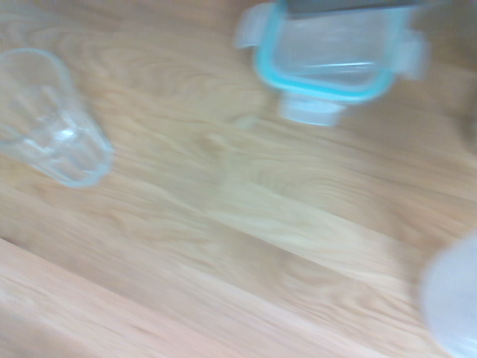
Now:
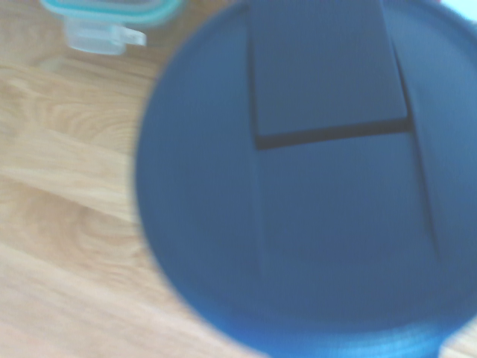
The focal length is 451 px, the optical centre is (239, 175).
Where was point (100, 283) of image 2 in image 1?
[304, 319]
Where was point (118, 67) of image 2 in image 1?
[303, 130]
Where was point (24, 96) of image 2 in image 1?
[222, 149]
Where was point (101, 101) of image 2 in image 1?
[291, 158]
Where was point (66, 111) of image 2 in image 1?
[261, 165]
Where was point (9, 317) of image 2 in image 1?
[226, 341]
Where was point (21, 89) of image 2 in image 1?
[219, 143]
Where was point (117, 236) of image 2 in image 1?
[314, 278]
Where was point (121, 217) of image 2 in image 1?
[317, 262]
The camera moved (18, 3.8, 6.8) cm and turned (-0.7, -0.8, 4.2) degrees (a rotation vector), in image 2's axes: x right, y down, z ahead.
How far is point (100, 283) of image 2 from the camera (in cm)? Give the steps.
Same point in image 1: (304, 319)
Lens distortion: small
Corrected for the turn = (304, 319) rotated by (0.7, 0.8, -4.2) degrees = (320, 308)
Parallax in x = 320 − 100 = 220 px
Pixels from centre = 320 − 239 = 81 px
Depth = (focal length × move right − pixels from centre × move ahead) / parallax = (451 × 18 − 81 × 6.8) / 220 = (8118 − 550.8) / 220 = 7567.2 / 220 = 34.4 cm
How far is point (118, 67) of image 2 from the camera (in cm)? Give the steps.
Same point in image 1: (303, 130)
Lens distortion: small
Corrected for the turn = (303, 130) rotated by (0.7, 0.8, -4.2) degrees = (306, 120)
Parallax in x = 306 − 118 = 188 px
Pixels from centre = 306 − 239 = 67 px
Depth = (focal length × move right − pixels from centre × move ahead) / parallax = (451 × 18 − 67 × 6.8) / 188 = (8118 − 455.6) / 188 = 7662.4 / 188 = 40.8 cm
